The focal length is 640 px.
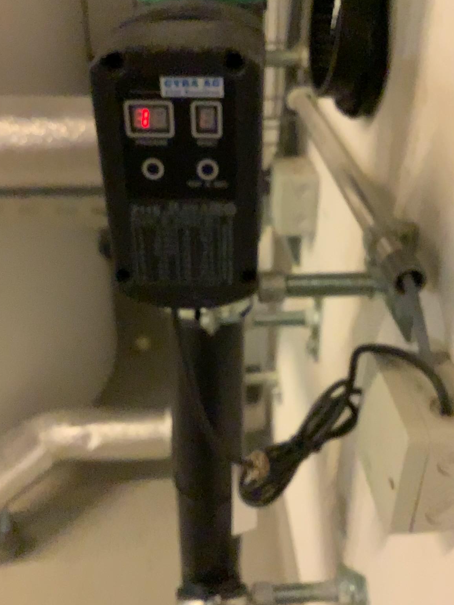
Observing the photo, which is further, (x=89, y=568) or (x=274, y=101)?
(x=89, y=568)

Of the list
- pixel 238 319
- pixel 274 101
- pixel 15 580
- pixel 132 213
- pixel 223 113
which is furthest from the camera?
pixel 15 580

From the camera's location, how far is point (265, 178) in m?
0.31

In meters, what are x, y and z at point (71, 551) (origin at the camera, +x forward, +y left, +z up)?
(1.21, 0.29, -0.46)

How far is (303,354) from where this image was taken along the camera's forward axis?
0.95m

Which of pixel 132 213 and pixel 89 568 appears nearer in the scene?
pixel 132 213

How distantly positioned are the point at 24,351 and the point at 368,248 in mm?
967

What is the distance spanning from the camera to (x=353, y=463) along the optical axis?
647 millimetres

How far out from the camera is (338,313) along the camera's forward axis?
708 millimetres

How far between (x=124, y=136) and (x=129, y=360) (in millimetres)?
1515

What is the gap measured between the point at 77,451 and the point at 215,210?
40.0 inches

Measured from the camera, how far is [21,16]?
1.07 meters

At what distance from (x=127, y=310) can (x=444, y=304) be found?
1.30m

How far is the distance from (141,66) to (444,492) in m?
0.28

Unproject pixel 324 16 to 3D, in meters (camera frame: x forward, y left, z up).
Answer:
(0.62, -0.09, 0.28)

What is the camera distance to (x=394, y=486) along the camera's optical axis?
1.20ft

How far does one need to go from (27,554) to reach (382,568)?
0.86 metres

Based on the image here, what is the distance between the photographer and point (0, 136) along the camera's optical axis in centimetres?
74

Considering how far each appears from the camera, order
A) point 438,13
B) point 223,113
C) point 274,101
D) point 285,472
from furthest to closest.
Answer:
point 274,101
point 285,472
point 438,13
point 223,113

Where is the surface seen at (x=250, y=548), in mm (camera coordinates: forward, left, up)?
(1215, -44, -460)

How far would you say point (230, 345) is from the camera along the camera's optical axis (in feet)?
1.63

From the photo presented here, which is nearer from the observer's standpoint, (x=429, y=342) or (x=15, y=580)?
(x=429, y=342)

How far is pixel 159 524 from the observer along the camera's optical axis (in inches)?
49.9
